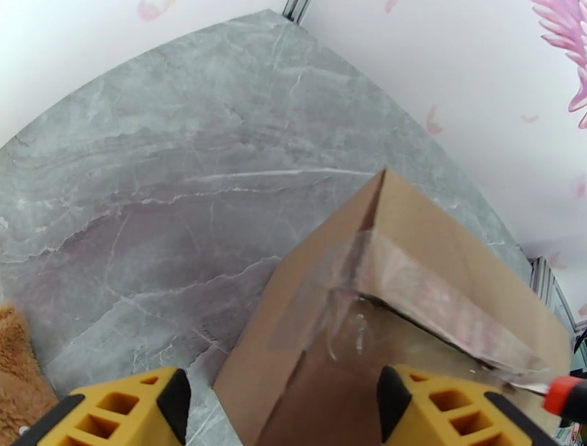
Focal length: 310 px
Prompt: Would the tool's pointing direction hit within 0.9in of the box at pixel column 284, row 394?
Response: yes

